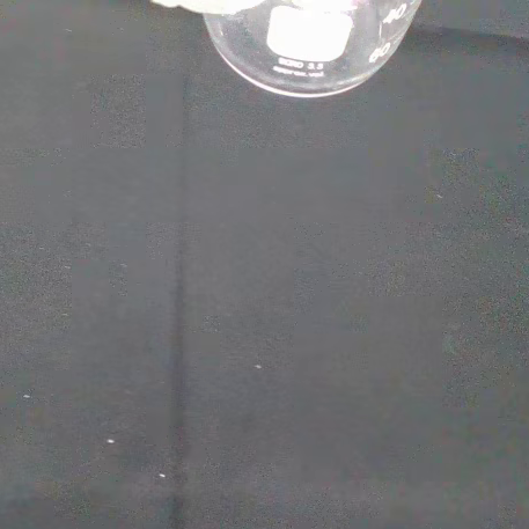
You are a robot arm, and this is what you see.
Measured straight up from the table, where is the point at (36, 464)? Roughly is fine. It's 0 cm up.
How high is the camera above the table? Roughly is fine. It's 34 cm up.
